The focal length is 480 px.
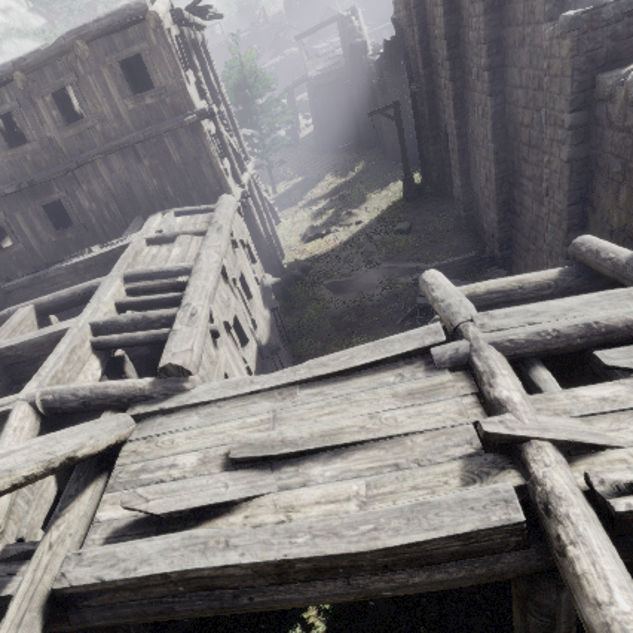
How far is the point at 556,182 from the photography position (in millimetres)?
12200

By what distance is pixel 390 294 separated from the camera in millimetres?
18351

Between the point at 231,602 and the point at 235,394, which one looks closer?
the point at 231,602

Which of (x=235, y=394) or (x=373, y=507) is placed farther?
(x=235, y=394)

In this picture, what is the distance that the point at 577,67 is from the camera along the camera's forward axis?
10.6m

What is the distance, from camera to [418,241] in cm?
2237

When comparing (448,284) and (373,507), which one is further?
(448,284)

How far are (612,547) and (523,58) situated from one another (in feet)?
43.8

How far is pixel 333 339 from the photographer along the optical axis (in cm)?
1674

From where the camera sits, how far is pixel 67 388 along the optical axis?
6.46 meters

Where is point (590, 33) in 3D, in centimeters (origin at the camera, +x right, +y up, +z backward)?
(512, 527, -1034)

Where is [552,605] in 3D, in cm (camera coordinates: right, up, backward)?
(210, -261, -423)

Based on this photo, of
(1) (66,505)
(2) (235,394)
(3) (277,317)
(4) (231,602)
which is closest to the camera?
(4) (231,602)

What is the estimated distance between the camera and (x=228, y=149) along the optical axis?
57.4 ft

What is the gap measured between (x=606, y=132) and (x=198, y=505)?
34.6 feet

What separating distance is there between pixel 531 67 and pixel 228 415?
12245 millimetres

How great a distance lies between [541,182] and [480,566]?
41.0ft

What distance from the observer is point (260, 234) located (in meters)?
18.9

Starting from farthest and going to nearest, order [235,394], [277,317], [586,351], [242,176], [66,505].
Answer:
[242,176]
[277,317]
[235,394]
[586,351]
[66,505]

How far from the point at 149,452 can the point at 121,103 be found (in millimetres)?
12706

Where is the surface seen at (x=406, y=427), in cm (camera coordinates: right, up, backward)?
(90, -116, -488)

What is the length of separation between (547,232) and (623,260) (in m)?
7.05

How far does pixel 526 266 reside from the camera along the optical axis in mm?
16563
